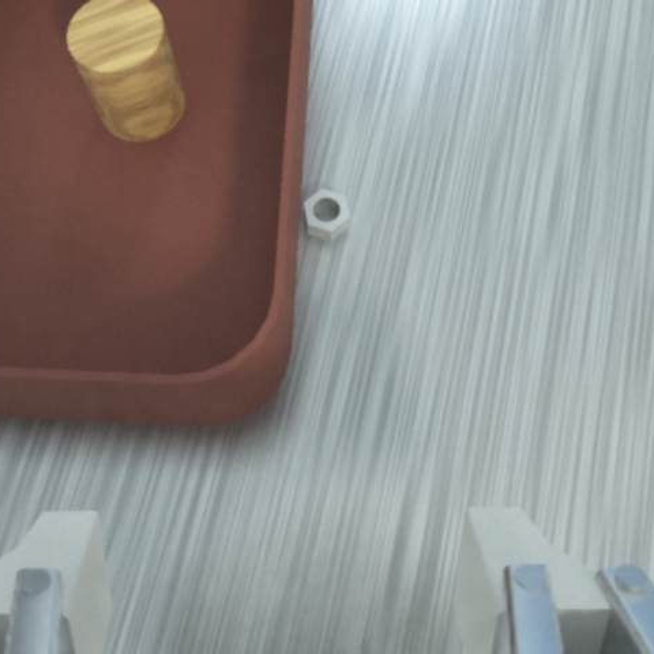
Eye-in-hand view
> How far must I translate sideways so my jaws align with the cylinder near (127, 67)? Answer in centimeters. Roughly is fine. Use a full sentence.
To be in line with the cylinder near (127, 67), the fingertips should slide 4cm left.
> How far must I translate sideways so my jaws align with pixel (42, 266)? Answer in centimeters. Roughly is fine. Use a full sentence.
To be in line with pixel (42, 266), the fingertips should slide 7cm left.
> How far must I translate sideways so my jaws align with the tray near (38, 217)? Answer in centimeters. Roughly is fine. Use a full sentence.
To be in line with the tray near (38, 217), the fingertips should slide 8cm left.
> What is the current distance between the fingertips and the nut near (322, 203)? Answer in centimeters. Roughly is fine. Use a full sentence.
The Euclidean distance from the gripper fingertips to the nut near (322, 203) is 13cm.
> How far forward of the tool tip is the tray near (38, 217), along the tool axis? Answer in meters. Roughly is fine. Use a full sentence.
The axial distance from the jaws to the tray near (38, 217) is 0.13m.
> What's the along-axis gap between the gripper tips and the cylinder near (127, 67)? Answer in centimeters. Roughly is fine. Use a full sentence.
Depth-wise, along the approach, the cylinder near (127, 67) lies in front of the fingers by 12cm.
